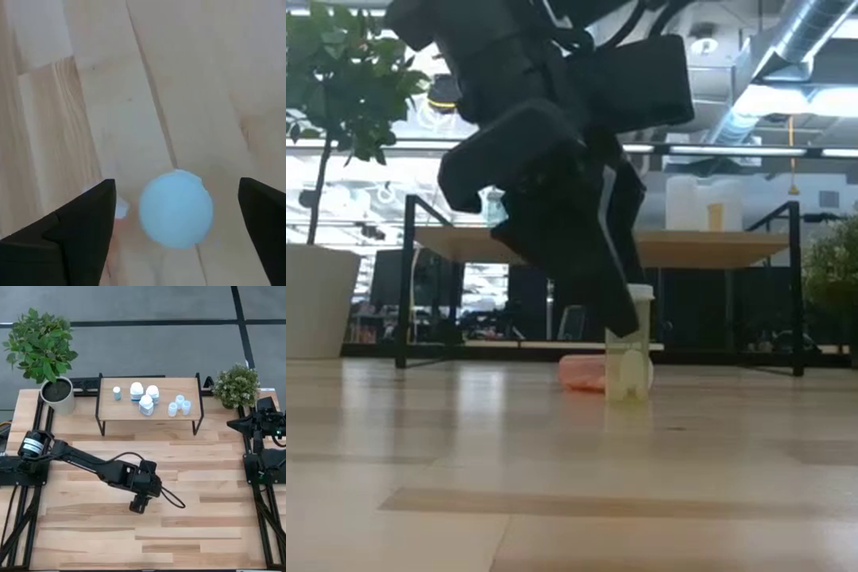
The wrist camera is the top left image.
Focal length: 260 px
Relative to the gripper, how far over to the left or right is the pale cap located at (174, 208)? Something like 0.3cm left.
